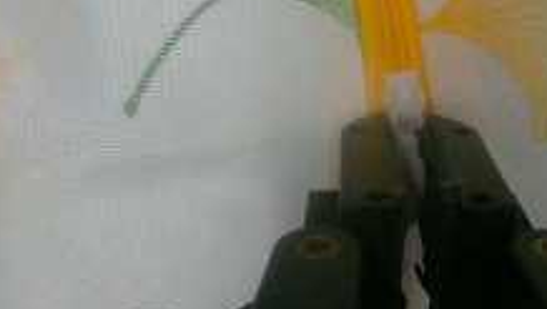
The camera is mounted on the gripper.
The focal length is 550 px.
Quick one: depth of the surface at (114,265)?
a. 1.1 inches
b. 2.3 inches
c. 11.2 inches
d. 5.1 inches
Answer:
d
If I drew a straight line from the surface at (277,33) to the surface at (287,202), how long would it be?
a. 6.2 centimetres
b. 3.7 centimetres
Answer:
b
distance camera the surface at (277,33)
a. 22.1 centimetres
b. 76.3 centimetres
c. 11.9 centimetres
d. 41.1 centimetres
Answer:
c
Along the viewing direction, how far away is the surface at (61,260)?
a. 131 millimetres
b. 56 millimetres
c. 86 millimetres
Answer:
a
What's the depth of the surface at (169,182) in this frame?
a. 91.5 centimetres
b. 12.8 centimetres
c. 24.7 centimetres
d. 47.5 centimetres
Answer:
b
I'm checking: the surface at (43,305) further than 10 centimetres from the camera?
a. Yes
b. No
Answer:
a
